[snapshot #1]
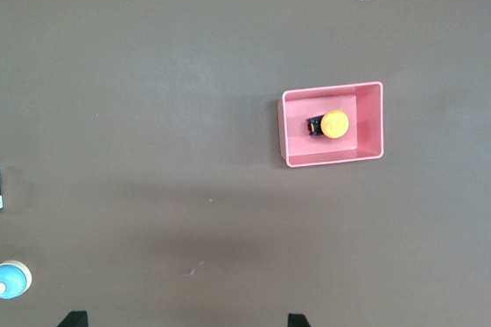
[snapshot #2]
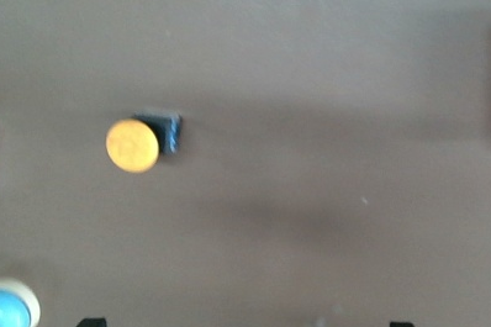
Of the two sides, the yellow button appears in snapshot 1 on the right.
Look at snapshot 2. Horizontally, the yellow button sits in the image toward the left.
